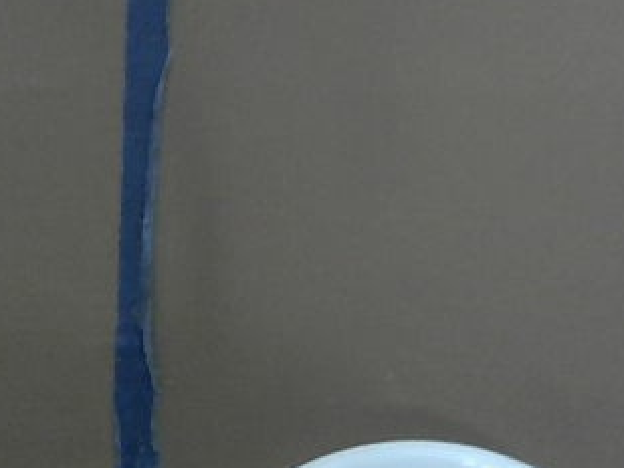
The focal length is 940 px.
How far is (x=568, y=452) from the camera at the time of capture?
7.83 inches

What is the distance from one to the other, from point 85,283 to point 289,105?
0.059 metres

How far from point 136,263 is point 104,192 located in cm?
1.7

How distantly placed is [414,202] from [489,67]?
3.5 centimetres

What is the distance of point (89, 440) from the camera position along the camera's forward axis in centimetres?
19.6

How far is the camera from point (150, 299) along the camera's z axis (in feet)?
0.656

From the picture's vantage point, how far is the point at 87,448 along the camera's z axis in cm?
19.6

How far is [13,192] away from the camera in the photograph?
0.661 feet

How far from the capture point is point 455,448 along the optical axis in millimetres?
193

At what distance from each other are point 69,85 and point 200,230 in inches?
1.69

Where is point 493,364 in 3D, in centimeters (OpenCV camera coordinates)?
(3.9, 2.8, 20.1)

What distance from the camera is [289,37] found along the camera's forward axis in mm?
207

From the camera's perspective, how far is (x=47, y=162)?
202mm

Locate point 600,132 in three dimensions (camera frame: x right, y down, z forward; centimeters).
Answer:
(6.3, -2.2, 20.7)

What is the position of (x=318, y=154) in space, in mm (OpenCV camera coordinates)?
(1, -17, 205)

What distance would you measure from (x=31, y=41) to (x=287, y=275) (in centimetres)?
7.6

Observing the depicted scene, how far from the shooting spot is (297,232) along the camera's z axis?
202 mm

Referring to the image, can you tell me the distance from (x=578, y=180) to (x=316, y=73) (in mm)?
62
